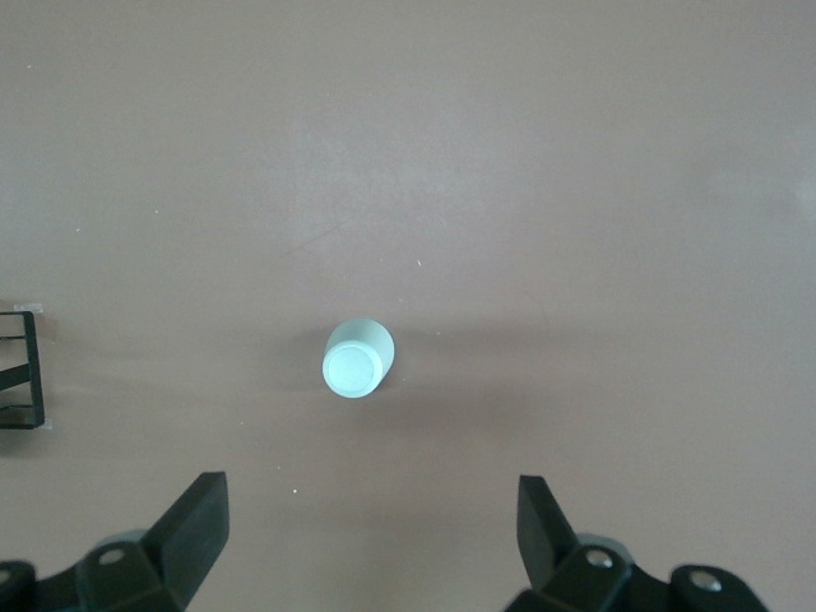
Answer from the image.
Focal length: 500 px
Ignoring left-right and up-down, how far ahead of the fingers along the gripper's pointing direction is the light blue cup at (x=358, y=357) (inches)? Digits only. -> 11.5
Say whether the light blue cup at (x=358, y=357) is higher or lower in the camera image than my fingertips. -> higher
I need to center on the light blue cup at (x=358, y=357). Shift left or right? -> left
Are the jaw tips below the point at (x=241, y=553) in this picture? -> no
